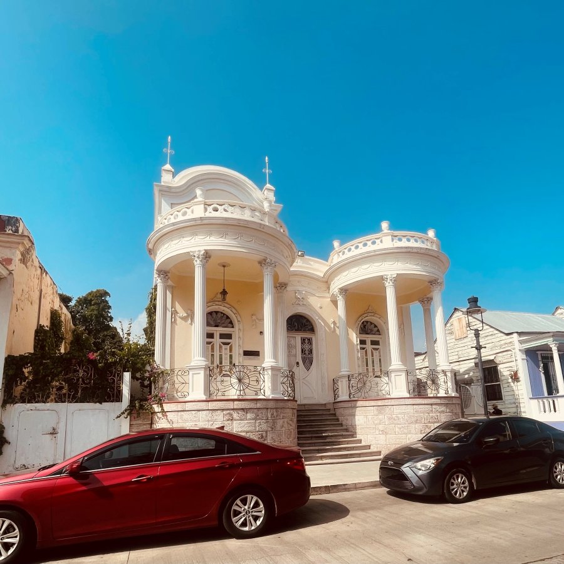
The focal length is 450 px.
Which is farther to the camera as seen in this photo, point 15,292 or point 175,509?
point 15,292

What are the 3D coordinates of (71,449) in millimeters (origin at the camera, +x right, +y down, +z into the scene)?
(-4757, 3793, 10242)

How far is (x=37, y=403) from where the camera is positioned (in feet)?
33.4

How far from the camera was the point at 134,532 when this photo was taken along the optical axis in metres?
5.15

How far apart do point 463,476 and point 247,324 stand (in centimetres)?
958

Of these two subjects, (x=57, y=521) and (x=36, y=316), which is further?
(x=36, y=316)

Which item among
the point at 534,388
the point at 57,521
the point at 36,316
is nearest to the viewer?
the point at 57,521

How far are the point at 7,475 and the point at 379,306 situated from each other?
15081 millimetres

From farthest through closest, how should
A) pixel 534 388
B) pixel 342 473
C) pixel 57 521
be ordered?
pixel 534 388
pixel 342 473
pixel 57 521

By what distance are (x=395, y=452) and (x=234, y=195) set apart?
11.2 metres

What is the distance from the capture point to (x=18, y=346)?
35.9 feet

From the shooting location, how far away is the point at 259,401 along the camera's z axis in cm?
1155

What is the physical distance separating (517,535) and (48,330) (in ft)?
38.4

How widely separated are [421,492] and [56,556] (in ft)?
16.9

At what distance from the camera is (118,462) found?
540cm

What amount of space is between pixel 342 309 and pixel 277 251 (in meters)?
4.20

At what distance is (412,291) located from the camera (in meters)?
17.8

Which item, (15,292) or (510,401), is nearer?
(15,292)

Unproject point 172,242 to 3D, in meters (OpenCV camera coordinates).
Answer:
(-3.19, -1.16, 13.14)

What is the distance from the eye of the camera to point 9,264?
10.6 m

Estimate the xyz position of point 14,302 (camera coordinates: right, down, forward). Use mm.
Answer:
(-6292, 478, 10633)

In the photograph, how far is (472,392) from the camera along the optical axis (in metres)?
21.4

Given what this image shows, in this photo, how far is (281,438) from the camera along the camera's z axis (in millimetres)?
11695
